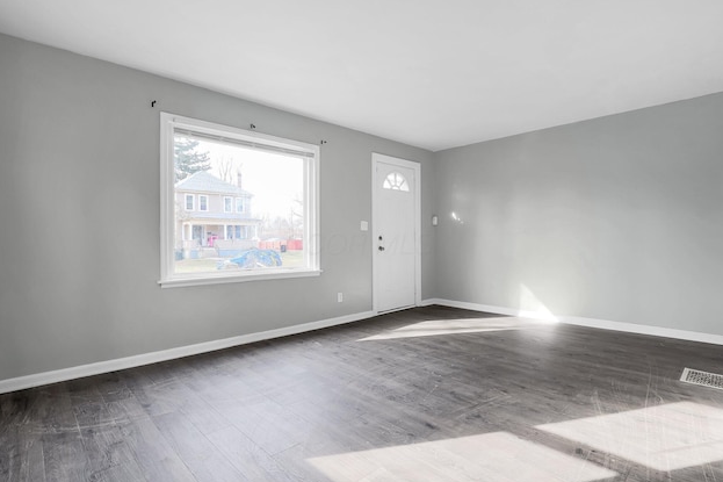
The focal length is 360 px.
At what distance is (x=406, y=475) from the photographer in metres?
1.71

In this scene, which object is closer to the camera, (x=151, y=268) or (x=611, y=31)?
(x=611, y=31)

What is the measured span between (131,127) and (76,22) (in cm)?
84

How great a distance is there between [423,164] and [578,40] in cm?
343

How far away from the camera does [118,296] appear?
3.10 meters

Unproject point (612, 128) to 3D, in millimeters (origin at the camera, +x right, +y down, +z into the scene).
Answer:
(3094, -1389, 4511)

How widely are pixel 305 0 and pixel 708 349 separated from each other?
4868 millimetres

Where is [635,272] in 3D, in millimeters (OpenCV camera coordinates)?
(3275, 375, 4360)

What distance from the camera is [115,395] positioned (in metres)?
2.59

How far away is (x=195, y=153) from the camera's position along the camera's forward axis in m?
3.64

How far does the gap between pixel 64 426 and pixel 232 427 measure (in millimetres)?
1020

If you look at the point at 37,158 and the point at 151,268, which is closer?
the point at 37,158

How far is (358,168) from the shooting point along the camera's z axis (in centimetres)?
512

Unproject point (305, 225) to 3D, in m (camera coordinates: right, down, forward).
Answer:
(-0.71, -0.19, 4.60)

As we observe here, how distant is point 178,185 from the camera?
3505 millimetres

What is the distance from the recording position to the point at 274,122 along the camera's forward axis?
4.21 metres

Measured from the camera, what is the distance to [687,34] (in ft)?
9.04

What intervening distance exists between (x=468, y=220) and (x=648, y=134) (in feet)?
8.12

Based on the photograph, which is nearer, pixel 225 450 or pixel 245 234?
pixel 225 450

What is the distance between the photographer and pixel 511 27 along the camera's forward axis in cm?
264

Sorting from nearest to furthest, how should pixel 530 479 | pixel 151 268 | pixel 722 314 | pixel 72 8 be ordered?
1. pixel 530 479
2. pixel 72 8
3. pixel 151 268
4. pixel 722 314

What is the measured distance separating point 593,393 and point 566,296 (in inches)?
98.8

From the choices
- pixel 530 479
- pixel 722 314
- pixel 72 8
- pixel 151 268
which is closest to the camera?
pixel 530 479
